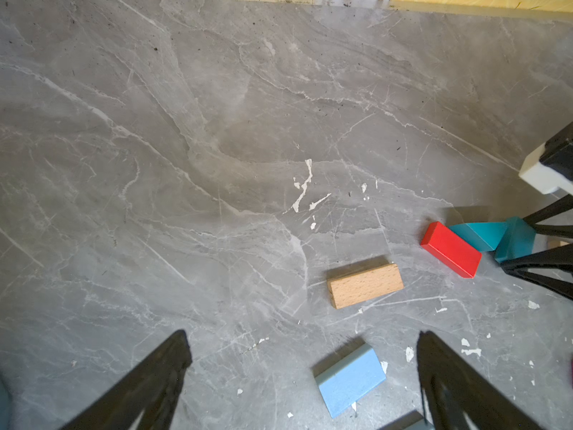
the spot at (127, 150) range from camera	9.9 inches
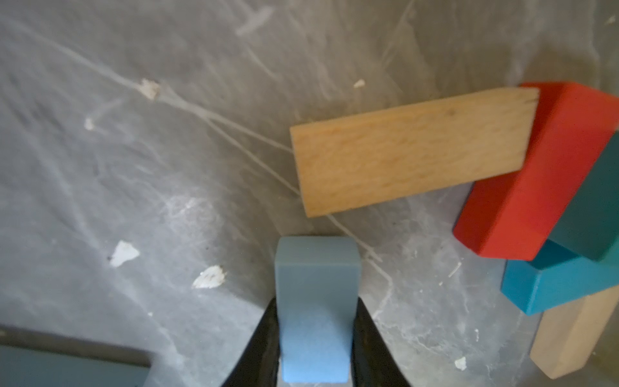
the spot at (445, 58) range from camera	2.7 inches
